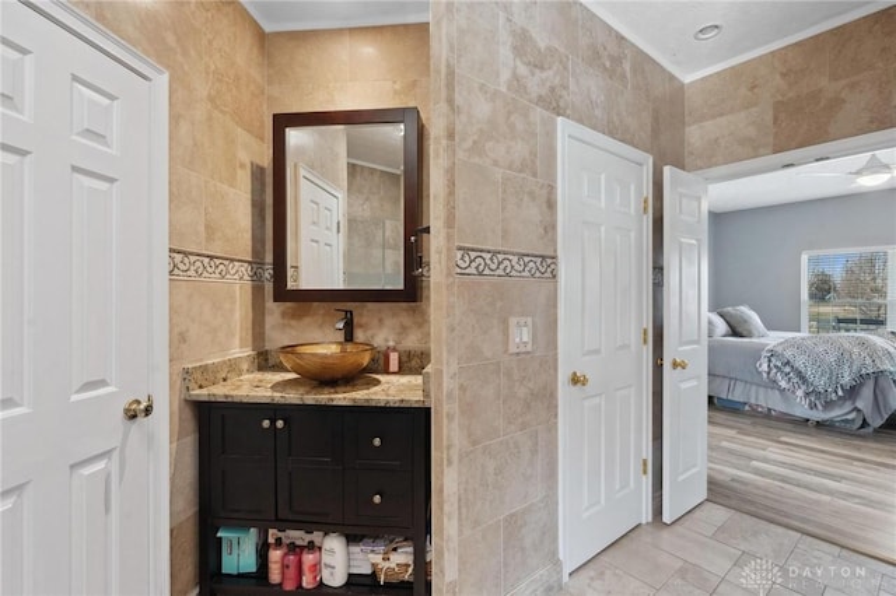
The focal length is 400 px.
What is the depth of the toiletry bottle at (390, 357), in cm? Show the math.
Edges: (391, 341), (390, 373)
Actual span: about 17.2 cm
Span in pixels = sqrt((391 - 390)^2 + (373 - 341)^2) = 32 px
Depth = focal length * actual span / span in pixels = 400 * 17.2 / 32 = 215.0 cm
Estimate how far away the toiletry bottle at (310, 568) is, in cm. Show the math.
Edges: (310, 540), (310, 589)
Actual span: about 21.0 cm
Span in pixels = 589 - 540 = 49 px
Depth = focal length * actual span / span in pixels = 400 * 21.0 / 49 = 171.4 cm
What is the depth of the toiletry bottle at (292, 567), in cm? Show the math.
Edges: (292, 542), (290, 591)
Actual span: about 20.8 cm
Span in pixels = sqrt((292 - 290)^2 + (591 - 542)^2) = 49 px
Depth = focal length * actual span / span in pixels = 400 * 20.8 / 49 = 169.8 cm
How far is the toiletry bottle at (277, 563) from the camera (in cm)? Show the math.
Edges: (278, 536), (272, 585)
Actual span: about 21.2 cm
Span in pixels = sqrt((278 - 272)^2 + (585 - 536)^2) = 49 px
Depth = focal length * actual span / span in pixels = 400 * 21.2 / 49 = 173.1 cm
